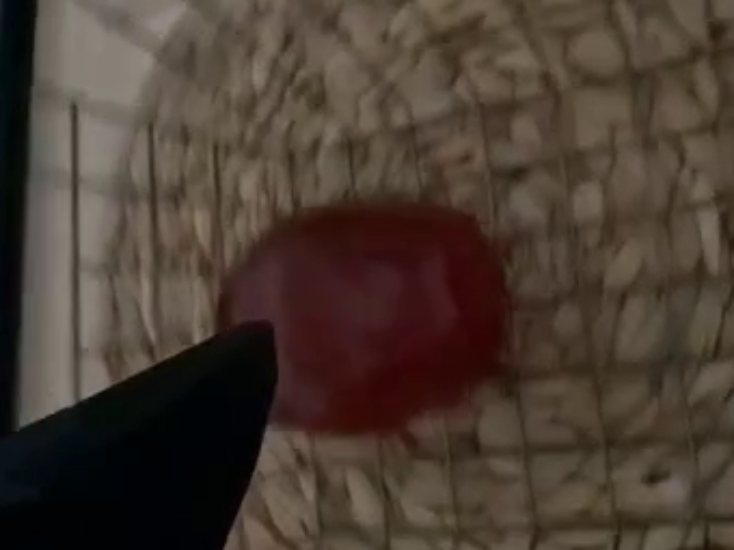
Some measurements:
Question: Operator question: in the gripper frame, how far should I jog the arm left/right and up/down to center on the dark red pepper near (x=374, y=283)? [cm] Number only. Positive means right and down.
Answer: [-4.0, 2.9]

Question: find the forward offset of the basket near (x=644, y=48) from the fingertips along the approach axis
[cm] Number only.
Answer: 16.2

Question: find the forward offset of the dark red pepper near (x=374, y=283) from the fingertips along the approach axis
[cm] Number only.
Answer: 9.6

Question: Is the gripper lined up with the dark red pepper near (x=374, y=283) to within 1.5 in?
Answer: No

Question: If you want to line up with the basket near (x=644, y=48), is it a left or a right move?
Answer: right

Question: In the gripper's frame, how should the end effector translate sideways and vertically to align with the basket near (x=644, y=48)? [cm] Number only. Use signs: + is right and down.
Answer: [5.1, -3.4]

